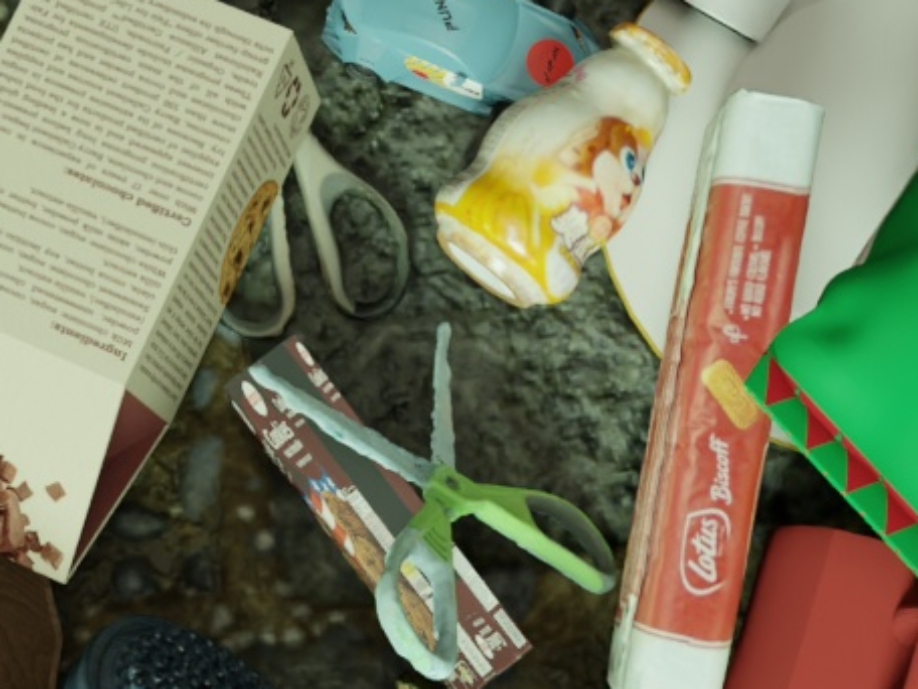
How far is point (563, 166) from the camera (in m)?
0.660
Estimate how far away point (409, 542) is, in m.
0.646
